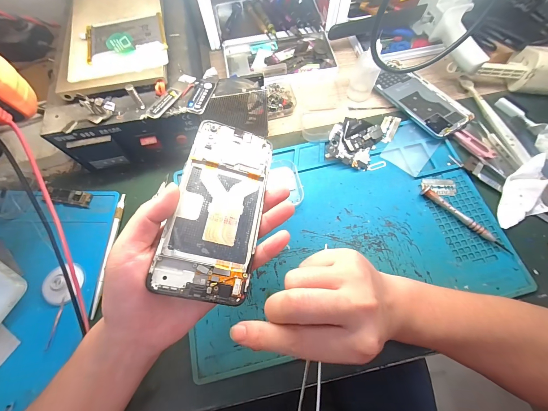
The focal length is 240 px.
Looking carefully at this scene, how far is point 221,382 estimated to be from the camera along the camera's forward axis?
9.66 inches

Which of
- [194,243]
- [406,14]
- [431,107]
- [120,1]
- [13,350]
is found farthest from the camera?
[406,14]

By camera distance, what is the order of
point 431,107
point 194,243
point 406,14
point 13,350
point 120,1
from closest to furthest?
point 194,243 < point 13,350 < point 120,1 < point 431,107 < point 406,14

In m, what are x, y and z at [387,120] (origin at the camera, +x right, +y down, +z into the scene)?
(0.163, -0.121, 0.349)

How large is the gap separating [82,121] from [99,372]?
239 millimetres

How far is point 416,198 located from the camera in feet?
1.026

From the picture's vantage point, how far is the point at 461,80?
0.376 metres

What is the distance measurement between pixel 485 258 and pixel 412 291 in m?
0.139

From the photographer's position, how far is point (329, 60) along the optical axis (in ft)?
1.329

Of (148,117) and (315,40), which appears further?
(315,40)

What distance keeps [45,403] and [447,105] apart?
549 mm

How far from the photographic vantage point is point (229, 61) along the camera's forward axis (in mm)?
411

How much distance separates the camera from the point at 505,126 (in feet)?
1.100

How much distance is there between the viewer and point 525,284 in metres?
0.267

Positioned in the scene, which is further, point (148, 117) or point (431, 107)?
point (431, 107)

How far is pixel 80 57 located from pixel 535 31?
0.728 meters

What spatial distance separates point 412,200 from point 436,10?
294 mm

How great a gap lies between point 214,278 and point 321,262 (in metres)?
0.082

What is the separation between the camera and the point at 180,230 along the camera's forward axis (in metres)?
0.193

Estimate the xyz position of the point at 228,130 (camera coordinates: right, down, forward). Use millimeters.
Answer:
(-44, -72, 235)

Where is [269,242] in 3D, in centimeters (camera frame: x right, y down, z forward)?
(-0.4, 3.1, 20.3)

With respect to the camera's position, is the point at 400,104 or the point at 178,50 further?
the point at 400,104

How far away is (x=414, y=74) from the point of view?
0.384 metres
